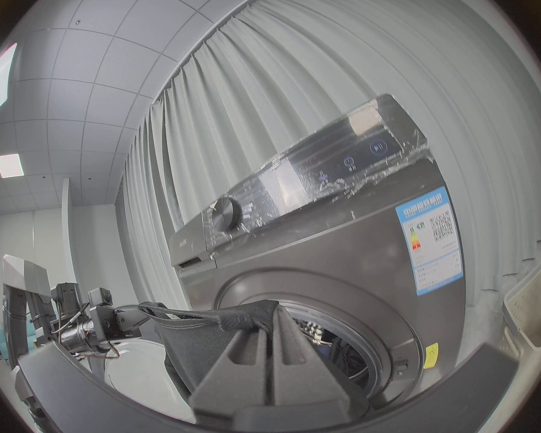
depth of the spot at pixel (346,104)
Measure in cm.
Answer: 62.1cm
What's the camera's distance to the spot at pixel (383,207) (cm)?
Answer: 15.2cm
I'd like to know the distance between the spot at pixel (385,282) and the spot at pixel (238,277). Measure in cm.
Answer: 23.6cm
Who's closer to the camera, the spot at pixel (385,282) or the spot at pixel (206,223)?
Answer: the spot at pixel (385,282)
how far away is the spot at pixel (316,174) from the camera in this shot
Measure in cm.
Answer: 18.6cm
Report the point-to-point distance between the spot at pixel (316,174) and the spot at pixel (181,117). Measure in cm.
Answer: 160.3cm
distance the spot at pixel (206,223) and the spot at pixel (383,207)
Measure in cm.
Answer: 30.3cm
